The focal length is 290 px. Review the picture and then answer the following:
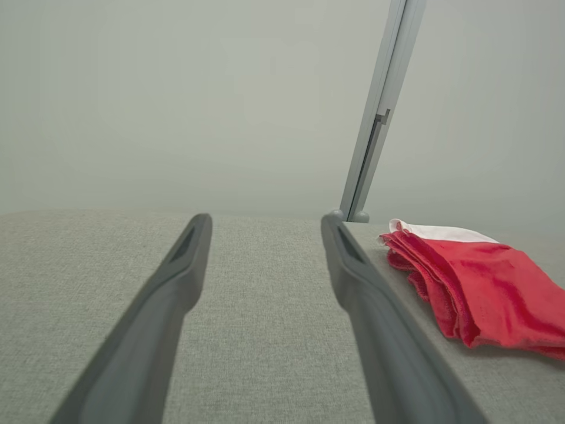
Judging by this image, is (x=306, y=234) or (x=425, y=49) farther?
(x=425, y=49)

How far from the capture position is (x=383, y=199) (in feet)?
2.49

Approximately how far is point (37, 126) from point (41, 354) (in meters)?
0.64

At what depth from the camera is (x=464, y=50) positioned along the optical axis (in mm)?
594

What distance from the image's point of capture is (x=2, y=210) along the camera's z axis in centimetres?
71.4

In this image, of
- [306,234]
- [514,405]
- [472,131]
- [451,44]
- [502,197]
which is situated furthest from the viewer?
[502,197]

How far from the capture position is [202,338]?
0.762ft

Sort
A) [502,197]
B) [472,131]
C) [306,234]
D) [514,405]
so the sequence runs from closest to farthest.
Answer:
[514,405]
[306,234]
[472,131]
[502,197]

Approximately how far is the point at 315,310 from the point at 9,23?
77.3 centimetres

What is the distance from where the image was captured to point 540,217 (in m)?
0.81

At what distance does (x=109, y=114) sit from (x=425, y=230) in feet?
2.16

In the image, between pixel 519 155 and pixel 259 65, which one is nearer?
pixel 259 65

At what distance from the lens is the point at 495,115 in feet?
2.18

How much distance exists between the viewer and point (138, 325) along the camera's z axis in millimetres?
62

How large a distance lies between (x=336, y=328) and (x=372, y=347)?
8.06 inches

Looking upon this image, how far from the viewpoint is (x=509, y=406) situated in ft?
0.70

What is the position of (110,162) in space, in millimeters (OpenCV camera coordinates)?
(-406, -117, 670)

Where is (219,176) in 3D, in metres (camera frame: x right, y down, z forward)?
(-0.153, -0.088, 0.700)

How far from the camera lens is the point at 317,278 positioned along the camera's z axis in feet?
1.03

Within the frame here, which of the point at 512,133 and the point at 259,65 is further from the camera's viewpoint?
the point at 512,133

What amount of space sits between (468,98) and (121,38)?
0.75 m

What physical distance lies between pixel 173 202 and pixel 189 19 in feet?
1.33

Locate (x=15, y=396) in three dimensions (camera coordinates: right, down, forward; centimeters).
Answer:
(-17.3, 12.0, 17.7)
